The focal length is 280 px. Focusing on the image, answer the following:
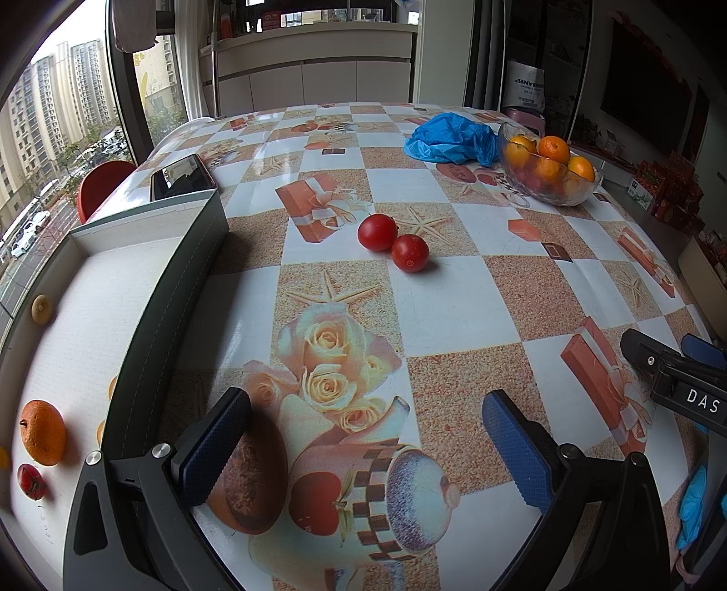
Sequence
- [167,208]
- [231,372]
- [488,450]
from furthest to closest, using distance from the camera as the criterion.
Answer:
1. [167,208]
2. [231,372]
3. [488,450]

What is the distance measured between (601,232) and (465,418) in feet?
0.861

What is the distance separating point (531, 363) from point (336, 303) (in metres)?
0.108

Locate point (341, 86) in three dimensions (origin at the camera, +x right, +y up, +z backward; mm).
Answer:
(-137, 1194, -1135)

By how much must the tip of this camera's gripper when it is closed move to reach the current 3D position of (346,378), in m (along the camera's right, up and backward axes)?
(-0.009, 0.005, 0.009)

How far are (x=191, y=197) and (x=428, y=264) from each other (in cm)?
17.1

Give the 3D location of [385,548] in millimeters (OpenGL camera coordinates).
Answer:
(7, -89, -77)

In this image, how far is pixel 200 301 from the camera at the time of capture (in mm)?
147

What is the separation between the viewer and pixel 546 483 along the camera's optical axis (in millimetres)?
52

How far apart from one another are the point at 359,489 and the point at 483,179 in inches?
11.21

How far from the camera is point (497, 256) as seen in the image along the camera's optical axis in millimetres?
173

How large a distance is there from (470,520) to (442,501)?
16mm

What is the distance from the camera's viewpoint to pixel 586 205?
0.242 m

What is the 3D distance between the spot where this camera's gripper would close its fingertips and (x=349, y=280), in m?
0.059

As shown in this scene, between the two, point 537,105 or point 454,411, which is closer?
point 454,411

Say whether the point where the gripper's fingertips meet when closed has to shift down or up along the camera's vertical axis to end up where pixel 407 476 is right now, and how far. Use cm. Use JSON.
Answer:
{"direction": "down", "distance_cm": 3.0}

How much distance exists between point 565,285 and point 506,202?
10.5 cm

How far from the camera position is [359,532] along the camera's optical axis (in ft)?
0.267

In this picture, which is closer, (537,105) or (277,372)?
(277,372)

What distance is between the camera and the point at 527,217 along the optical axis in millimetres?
208

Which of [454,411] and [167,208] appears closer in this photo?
[454,411]

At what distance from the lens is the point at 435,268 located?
16.4 cm

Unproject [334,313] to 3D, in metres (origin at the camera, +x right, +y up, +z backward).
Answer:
(-0.017, -0.002, -0.143)

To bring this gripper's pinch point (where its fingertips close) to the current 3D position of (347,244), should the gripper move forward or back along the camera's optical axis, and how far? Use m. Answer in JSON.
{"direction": "forward", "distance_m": 0.045}

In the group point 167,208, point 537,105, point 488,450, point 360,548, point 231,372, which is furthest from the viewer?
point 537,105

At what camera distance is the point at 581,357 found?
12.6 centimetres

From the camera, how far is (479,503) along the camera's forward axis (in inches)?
3.40
